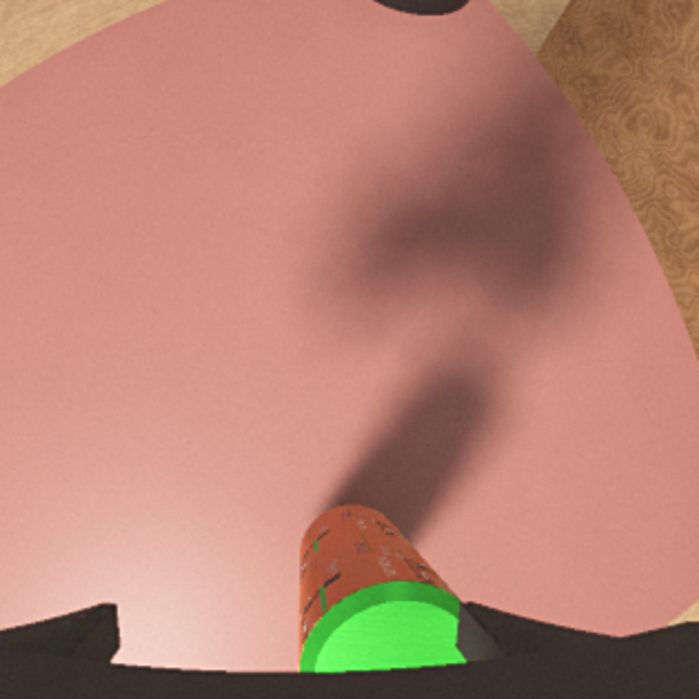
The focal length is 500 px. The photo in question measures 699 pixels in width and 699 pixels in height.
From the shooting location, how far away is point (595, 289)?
281mm

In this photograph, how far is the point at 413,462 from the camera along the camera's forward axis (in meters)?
0.26

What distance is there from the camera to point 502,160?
28.7cm

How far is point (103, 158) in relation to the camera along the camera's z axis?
0.26 metres

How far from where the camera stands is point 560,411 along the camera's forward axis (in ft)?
0.88

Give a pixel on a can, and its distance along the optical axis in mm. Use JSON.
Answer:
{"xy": [371, 598], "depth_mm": 118}

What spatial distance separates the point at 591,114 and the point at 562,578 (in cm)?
57.8

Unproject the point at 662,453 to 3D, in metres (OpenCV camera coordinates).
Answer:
(0.199, 0.056, 0.272)

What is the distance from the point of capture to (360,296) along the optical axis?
26.5 centimetres

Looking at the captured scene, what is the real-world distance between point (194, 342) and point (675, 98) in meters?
0.55

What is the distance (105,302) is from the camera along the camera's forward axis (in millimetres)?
251

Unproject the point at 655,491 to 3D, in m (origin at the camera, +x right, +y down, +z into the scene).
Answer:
(0.195, 0.079, 0.269)

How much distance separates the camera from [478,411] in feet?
0.86
